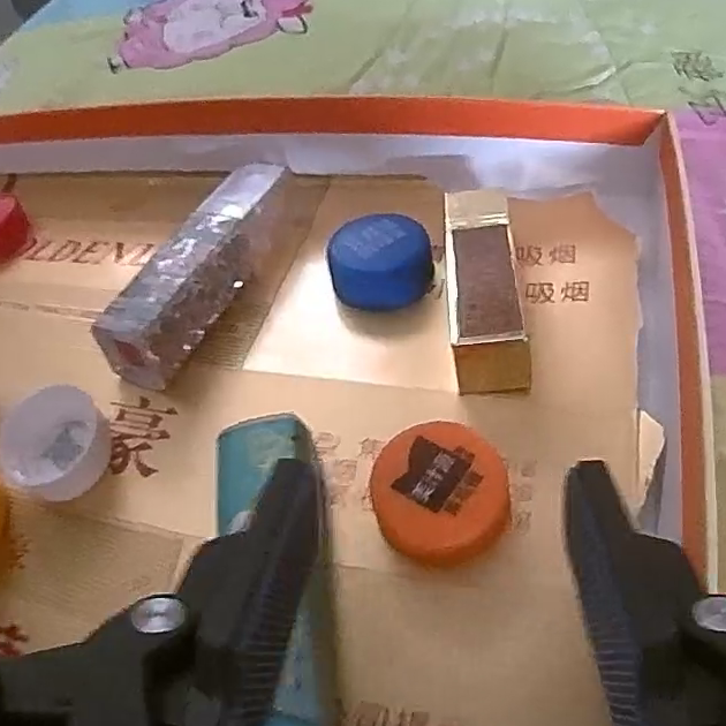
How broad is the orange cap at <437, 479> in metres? 0.029
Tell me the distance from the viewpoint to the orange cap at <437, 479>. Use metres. 0.144
